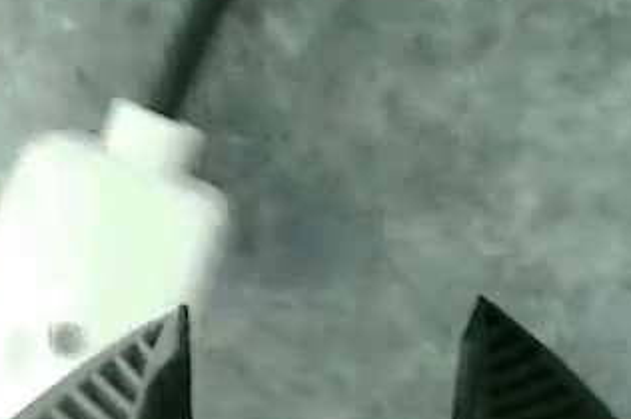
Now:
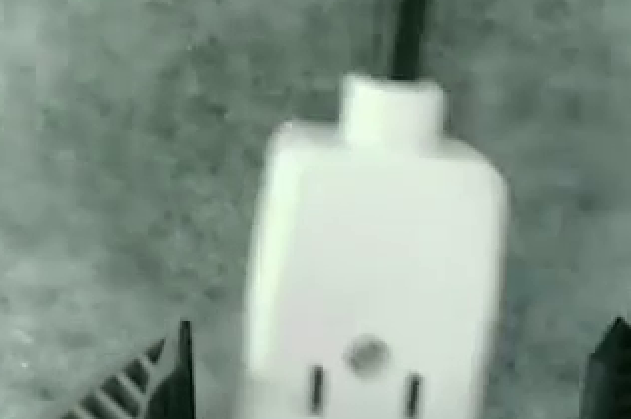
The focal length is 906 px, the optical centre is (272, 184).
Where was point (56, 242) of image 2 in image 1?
hidden
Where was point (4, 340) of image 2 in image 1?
out of view
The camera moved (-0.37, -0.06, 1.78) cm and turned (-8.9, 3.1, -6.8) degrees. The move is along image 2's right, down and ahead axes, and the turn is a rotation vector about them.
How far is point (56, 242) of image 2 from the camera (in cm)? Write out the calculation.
Match in image 1: hidden, so can't triangulate
Depth ≈ 11.3 cm
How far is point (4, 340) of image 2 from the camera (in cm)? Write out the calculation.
Match in image 1: out of view, so can't triangulate
Depth ≈ 11.8 cm
